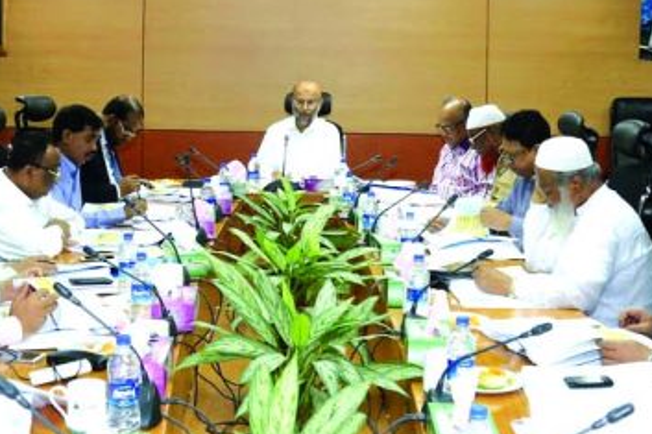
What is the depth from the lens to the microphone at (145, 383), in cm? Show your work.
Edge pixels: (64, 284), (154, 428)
Real span across the view ≈ 30.7 cm
Span in the image = √((154 - 64)² + (428 - 284)²) = 170 px
Focal length ≈ 1540 px
Depth = focal length × real span / span in the image = 1540 × 30.7 / 170 = 278.1 cm
